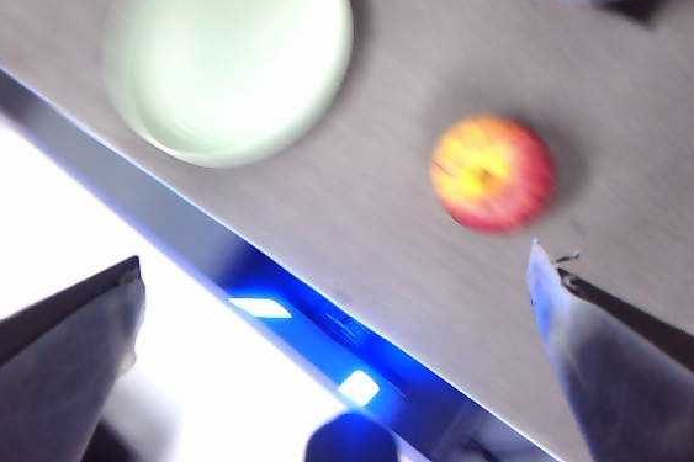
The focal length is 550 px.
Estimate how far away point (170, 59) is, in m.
0.464
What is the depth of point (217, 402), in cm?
40.6
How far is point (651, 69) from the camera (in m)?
0.361
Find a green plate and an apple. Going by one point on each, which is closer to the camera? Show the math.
Green plate: pixel (227, 48), depth ≈ 45.4 cm
Apple: pixel (493, 169), depth ≈ 31.9 cm
Depths: 31.9 < 45.4
Answer: apple
